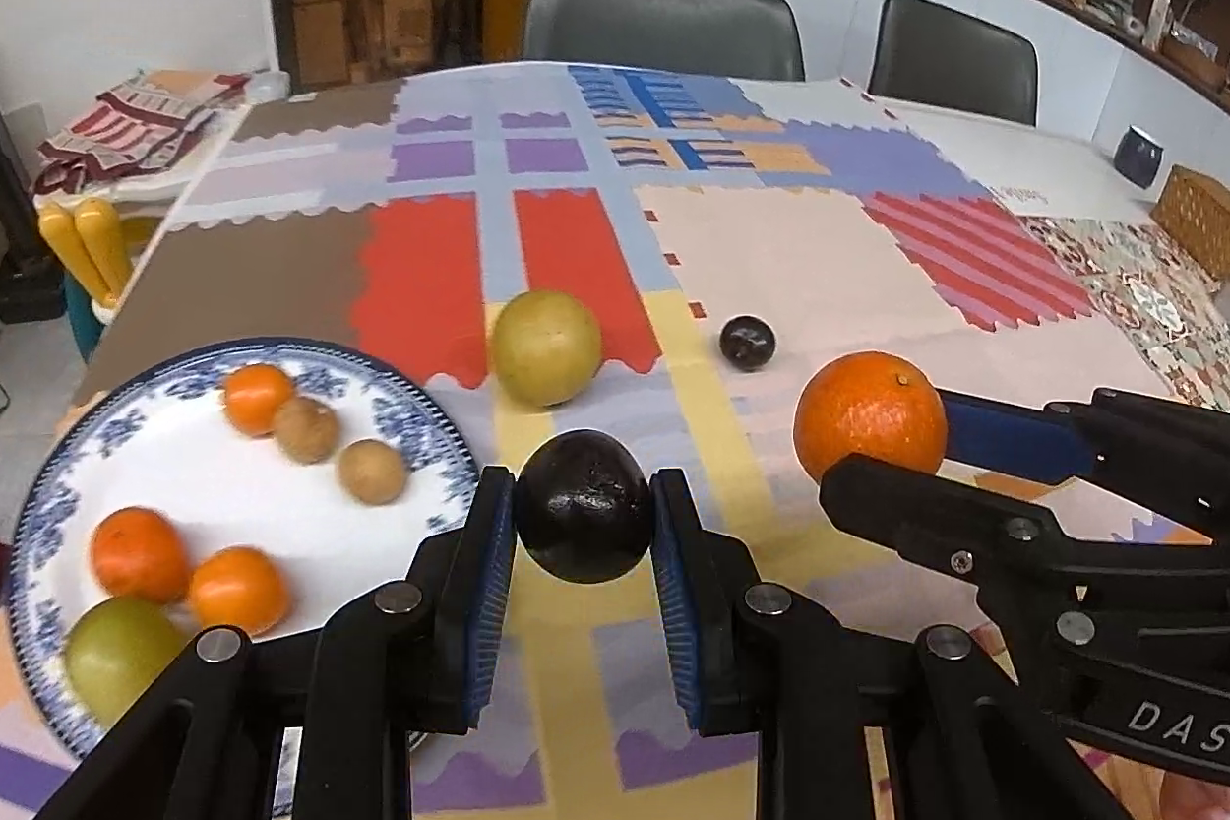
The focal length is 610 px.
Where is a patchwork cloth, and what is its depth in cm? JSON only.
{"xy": [786, 245], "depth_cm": 38.7}
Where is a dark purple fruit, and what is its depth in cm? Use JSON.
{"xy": [584, 506], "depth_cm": 10.7}
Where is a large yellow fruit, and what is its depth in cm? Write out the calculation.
Location: (545, 348)
Edge pixels: (518, 294), (571, 400)
Size in pixels = √((571 − 518)² + (400 − 294)²) = 119 px
Physical size ≈ 5.0 cm
Depth = focal length × physical size ÷ size in pixels = 610 × 5.0 ÷ 119 = 25.6 cm
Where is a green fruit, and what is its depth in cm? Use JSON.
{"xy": [122, 654], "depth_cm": 12.1}
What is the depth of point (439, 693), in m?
0.065
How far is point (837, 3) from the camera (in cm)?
106.0
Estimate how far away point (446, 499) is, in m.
0.218
